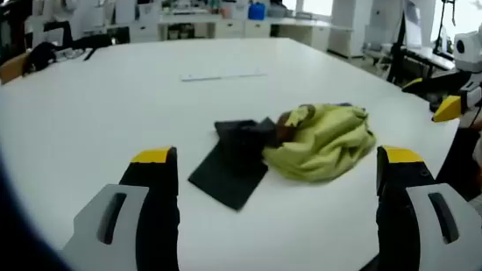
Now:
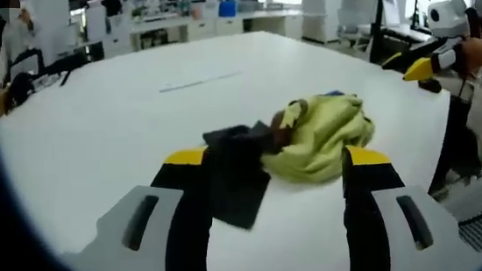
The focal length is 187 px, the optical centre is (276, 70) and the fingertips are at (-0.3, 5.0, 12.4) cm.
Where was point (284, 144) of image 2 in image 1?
[285, 140]
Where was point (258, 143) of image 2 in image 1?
[263, 136]
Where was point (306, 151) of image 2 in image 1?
[304, 150]
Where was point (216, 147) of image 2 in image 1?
[225, 136]
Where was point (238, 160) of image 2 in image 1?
[243, 150]
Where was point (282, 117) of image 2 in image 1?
[288, 117]
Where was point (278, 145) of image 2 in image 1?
[280, 140]
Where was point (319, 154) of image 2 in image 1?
[317, 155]
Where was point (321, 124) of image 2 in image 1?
[322, 129]
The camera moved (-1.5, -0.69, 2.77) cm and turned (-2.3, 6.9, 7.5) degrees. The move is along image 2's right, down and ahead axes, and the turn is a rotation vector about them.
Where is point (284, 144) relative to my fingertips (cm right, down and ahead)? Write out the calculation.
Same point in image 1: (285, 140)
Lens distortion: too large to triangulate
Estimated depth ≈ 23.0 cm
Right of the camera ≈ 1.0 cm
Down from the camera ≈ 9.7 cm
Offset = (right, down, depth) - fingertips = (1.0, 9.7, 23.0) - (-0.3, 5.0, 12.4) = (1.3, 4.7, 10.6) cm
Between the fingers? no
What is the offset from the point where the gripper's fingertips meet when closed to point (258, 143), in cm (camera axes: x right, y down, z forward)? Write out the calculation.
Same point in image 1: (263, 136)
Lens distortion: small
Corrected for the turn = (263, 136) rotated by (2.3, -6.9, -7.5) degrees = (249, 131)
Shift in y = 131 - 143 = -12 px
Pixels from centre = 131 - 70 = 61 px
Depth = (focal length * move down - pixels from centre * move ahead) / shift = (187 * (-0.69) - 61 * 2.77) / (-12) = (-129.03 - 168.97) / (-12) = -298 / (-12) = 24.8 cm
Right of the camera ≈ -2.4 cm
Down from the camera ≈ 10.3 cm
Offset = (right, down, depth) - fingertips = (-2.4, 10.3, 24.8) - (-0.3, 5.0, 12.4) = (-2.1, 5.3, 12.4) cm
Between the fingers? no
